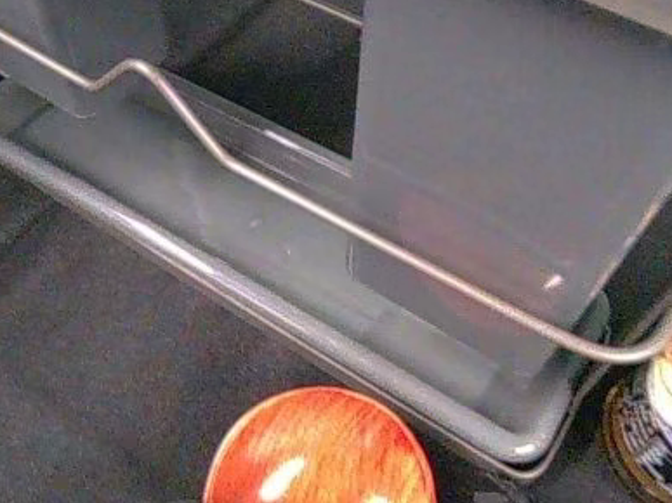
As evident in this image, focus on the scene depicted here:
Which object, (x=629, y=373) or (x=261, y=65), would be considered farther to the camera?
(x=261, y=65)

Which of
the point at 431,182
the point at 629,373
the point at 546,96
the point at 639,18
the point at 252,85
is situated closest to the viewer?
the point at 639,18

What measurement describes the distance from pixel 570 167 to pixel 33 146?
20.8 centimetres

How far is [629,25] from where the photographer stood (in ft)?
0.304

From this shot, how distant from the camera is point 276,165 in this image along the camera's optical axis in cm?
25.6

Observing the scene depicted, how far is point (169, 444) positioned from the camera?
0.211 metres

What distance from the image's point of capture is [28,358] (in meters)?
0.222

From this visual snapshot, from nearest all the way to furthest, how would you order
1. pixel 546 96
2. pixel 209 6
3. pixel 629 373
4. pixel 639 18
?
1. pixel 639 18
2. pixel 546 96
3. pixel 629 373
4. pixel 209 6

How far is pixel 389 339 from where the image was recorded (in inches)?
8.49

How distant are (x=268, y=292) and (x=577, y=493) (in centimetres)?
11.2

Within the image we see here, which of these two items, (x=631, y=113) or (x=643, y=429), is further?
(x=643, y=429)

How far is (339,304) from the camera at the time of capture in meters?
0.223

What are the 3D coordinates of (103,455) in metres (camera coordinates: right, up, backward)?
(-0.073, -0.064, -0.208)

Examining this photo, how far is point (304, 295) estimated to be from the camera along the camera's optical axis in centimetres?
22.4

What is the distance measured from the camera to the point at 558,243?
0.432 feet

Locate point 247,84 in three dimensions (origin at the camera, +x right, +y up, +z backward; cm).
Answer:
(-3.8, 7.2, -29.2)

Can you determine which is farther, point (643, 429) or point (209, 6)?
point (209, 6)

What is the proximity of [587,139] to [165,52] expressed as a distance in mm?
164

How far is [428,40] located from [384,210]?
0.052m

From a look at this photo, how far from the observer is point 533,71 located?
0.106 metres

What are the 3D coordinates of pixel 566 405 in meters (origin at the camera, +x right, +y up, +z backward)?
(0.067, -0.045, -0.204)

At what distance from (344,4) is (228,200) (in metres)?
0.137

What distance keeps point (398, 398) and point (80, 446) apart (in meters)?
0.101
